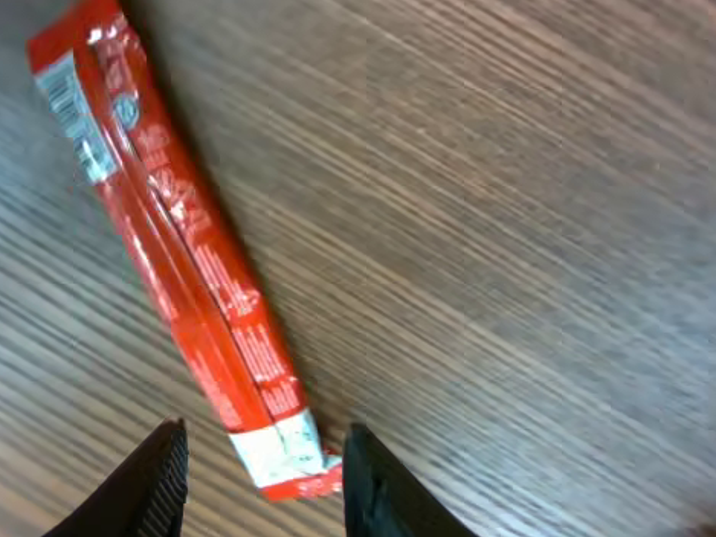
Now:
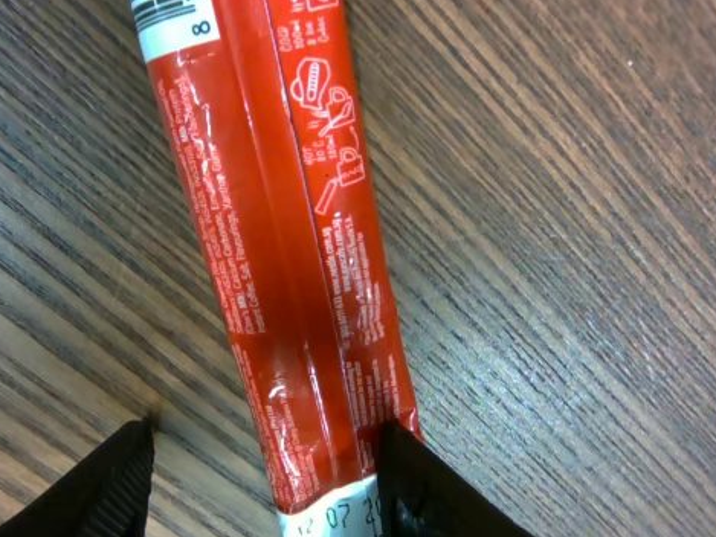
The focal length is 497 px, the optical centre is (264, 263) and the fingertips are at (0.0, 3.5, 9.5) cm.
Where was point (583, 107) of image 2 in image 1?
[399, 161]
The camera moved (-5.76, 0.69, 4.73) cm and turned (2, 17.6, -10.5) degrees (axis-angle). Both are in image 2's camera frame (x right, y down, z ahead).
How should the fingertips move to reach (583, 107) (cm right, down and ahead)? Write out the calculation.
Same point in image 1: (399, 161)
Lens distortion: small
Corrected for the turn = (399, 161) rotated by (-2, -17.6, 10.5) degrees = (258, 194)
Parallax in x = 258 − 583 = -325 px
Pixels from centre = 258 − 264 = -6 px
Depth = (focal length × move right − pixels from centre × move ahead) ÷ parallax = (497 × (-5.76) − (-6) × 4.73) ÷ (-325) = (-2862.72 − (-28.38)) ÷ (-325) = -2834.34 ÷ (-325) = 8.7 cm
Right of the camera = (x − centre x) × depth ÷ focal length = (583 − 264) × 8.7 ÷ 497 = 5.6 cm
Down from the camera = (y − centre y) × depth ÷ focal length = (107 − 263) × 8.7 ÷ 497 = -2.7 cm
From the fingertips = (right, down, depth) − fingertips = (5.6, -2.7, 8.7) − (0.0, 3.5, 9.5) = (5.6, -6.2, -0.8) cm
Would the fingertips close on that exact spot? no
